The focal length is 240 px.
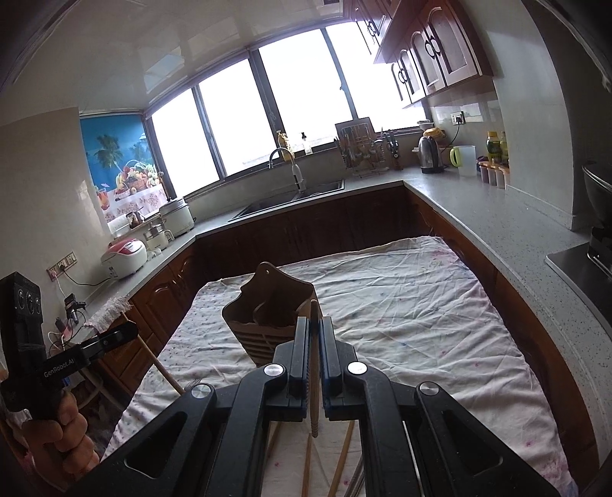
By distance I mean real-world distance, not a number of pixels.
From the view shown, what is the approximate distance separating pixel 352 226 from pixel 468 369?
1180mm

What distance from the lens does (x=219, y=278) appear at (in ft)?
5.56

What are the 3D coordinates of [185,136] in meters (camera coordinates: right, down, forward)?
(-1.287, -1.282, 1.907)

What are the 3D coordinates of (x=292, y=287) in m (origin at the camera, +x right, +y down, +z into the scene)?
(-0.029, 0.039, 0.364)

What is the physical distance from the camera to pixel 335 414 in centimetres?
6.6

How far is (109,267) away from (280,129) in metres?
1.72

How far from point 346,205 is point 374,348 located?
1.06m

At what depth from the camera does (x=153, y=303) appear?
1.10 metres

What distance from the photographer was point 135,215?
1565mm

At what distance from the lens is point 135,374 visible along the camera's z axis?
836 millimetres

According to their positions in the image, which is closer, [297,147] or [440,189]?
[440,189]

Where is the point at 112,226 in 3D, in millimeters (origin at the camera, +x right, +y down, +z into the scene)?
(-1551, -278, 1337)

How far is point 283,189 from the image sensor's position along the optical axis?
1.90 meters

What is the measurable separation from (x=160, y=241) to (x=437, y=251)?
1734mm

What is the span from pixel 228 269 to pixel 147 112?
2070mm

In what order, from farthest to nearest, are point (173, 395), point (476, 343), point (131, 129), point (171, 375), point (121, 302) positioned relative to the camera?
point (131, 129) > point (121, 302) > point (171, 375) > point (173, 395) > point (476, 343)

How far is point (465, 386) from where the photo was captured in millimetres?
248

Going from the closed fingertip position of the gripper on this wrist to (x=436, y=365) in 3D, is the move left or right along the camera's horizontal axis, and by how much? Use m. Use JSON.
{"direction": "right", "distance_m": 0.193}

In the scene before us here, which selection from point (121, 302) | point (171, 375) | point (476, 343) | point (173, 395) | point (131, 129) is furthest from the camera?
point (131, 129)

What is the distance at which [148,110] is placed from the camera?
1.71 metres

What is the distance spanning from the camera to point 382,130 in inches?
57.84

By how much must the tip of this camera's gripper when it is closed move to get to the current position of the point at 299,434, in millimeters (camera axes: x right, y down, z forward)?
(-18, 211, 144)

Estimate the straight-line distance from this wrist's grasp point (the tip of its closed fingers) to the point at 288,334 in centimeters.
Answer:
21.4

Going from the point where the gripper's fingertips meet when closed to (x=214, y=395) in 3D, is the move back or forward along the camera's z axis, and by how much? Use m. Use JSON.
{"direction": "back", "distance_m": 0.067}

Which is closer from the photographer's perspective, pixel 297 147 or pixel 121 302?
pixel 121 302

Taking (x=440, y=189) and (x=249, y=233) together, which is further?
(x=249, y=233)

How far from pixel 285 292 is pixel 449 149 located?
60.40 inches
